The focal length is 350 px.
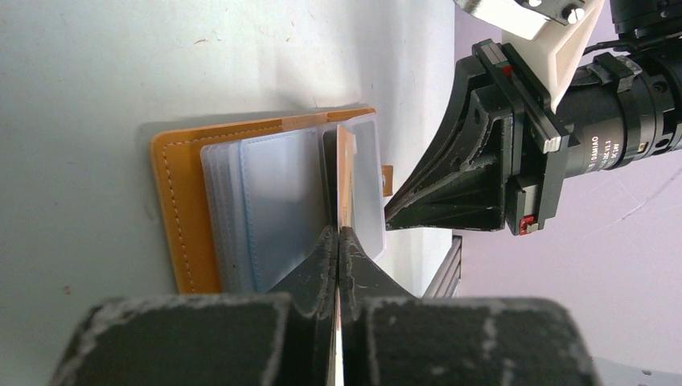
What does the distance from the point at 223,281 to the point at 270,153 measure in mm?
47

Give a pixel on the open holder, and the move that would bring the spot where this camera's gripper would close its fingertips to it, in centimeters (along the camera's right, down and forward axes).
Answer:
[182, 209], offset (-4.6, -1.3, -4.7)

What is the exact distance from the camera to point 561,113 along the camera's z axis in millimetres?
170

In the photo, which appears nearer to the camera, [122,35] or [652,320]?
[122,35]

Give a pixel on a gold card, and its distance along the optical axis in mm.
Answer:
(345, 173), 170 mm

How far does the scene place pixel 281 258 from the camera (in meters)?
0.130

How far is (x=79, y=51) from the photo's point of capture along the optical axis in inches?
3.19

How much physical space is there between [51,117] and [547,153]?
179mm

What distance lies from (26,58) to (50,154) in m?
0.020

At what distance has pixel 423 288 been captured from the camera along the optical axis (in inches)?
15.56

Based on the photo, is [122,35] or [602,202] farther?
[602,202]

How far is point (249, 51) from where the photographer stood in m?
0.131

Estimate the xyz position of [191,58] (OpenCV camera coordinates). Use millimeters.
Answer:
(-48, -43, 108)

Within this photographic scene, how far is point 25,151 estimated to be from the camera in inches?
2.88

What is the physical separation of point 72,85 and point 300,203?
8.3 centimetres

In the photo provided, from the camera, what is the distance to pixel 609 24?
1.475 feet

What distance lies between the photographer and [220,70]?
0.391ft

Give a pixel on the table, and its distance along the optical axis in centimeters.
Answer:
(162, 64), 10.0 centimeters

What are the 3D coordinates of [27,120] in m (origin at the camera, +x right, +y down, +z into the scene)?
(-0.067, -0.016, 0.073)

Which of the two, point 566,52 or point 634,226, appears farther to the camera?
point 634,226
